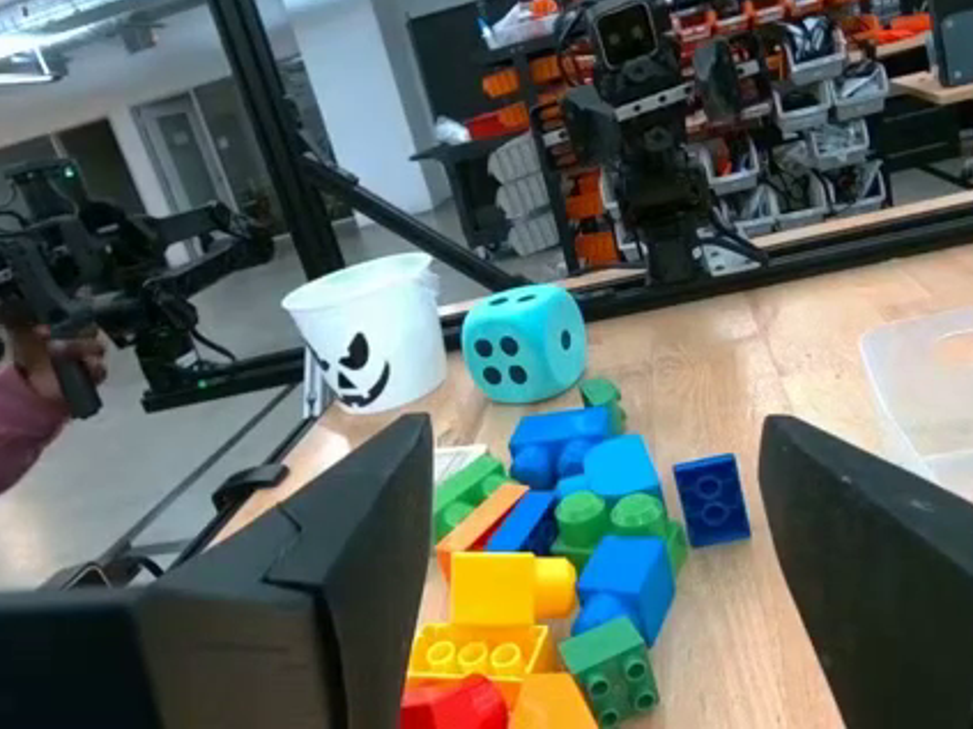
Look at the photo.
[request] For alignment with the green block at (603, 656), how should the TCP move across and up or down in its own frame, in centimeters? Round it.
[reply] 2 cm right, 18 cm down
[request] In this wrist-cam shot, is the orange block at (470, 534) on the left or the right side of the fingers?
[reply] left
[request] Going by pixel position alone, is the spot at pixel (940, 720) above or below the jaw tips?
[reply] below
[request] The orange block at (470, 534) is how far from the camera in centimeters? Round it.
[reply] 39 cm
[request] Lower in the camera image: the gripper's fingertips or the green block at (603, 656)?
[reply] the green block at (603, 656)
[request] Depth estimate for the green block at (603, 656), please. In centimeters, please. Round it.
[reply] 30 cm
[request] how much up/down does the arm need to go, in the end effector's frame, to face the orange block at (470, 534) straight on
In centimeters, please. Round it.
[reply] 19 cm down
